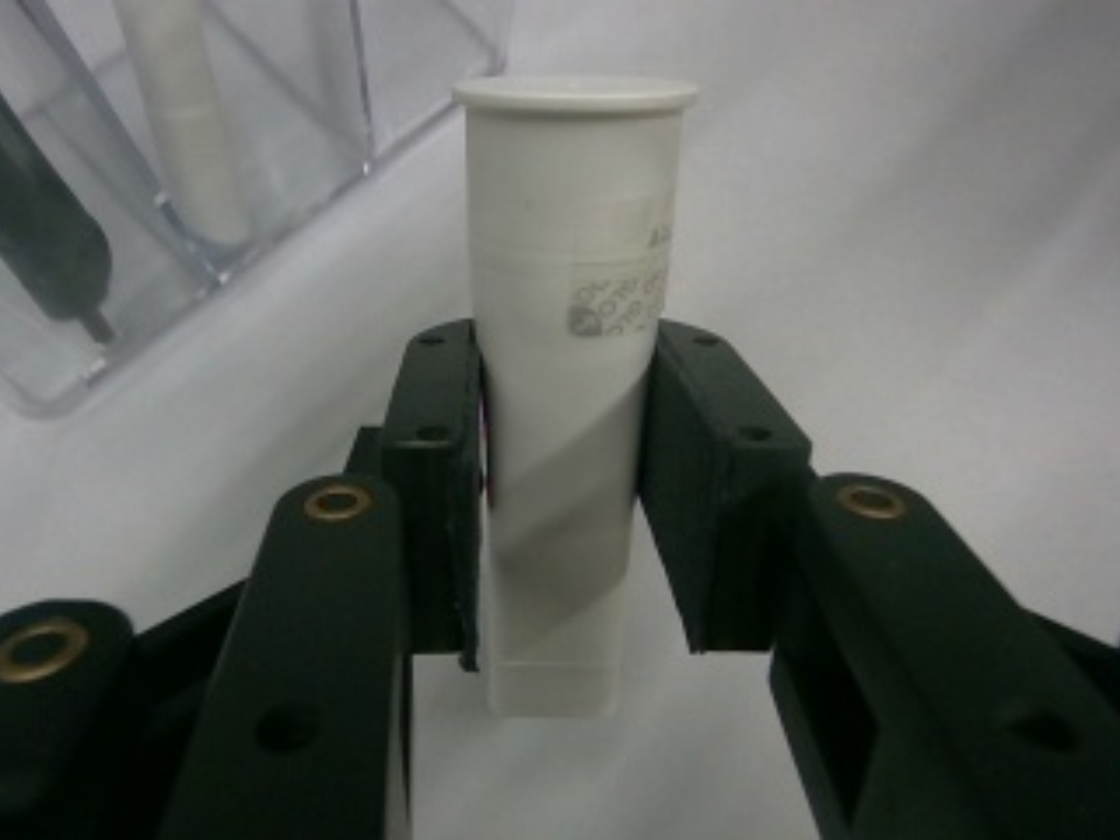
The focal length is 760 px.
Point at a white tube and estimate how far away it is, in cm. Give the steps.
Location: (180, 113)
Edge pixels: (152, 130), (223, 110)
Apparent span = sqrt((223 - 152)^2 + (130 - 110)^2) = 74 px
Physical span ≈ 1.1 cm
Depth = focal length * physical span / apparent span = 760 * 1.1 / 74 = 11.3 cm
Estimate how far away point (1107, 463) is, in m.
0.16
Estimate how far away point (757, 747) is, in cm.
14.0
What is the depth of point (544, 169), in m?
0.07
